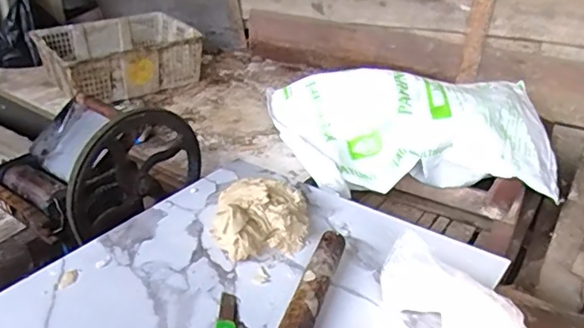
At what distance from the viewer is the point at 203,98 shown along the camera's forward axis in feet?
5.750

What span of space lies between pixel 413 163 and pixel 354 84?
0.271 meters

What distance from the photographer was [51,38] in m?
1.798

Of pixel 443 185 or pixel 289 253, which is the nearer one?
pixel 289 253

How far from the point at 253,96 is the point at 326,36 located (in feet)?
1.281

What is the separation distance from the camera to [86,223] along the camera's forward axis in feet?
2.767

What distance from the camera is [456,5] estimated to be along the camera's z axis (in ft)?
5.448

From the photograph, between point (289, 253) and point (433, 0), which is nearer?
point (289, 253)

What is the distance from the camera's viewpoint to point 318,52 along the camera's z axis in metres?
2.001

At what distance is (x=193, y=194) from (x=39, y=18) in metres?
1.407

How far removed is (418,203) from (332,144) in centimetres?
32.1

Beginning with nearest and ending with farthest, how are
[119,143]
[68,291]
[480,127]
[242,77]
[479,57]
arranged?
[68,291], [119,143], [480,127], [479,57], [242,77]

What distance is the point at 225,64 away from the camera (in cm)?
205.5

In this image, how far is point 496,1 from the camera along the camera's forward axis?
1606mm

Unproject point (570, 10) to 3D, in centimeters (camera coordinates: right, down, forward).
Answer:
(78.9, -43.3, 152.0)

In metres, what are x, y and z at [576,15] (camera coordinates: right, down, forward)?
(0.805, -0.420, 1.518)

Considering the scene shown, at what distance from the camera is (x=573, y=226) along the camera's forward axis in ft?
3.761

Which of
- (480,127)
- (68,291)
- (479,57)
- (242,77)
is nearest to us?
(68,291)

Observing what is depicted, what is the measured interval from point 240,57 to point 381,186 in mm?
1045

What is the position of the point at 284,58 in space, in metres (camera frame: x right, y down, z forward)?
(-0.030, -0.409, 2.083)

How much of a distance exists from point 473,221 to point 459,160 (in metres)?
0.214

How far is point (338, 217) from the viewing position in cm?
81.9

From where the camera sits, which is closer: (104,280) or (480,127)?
(104,280)
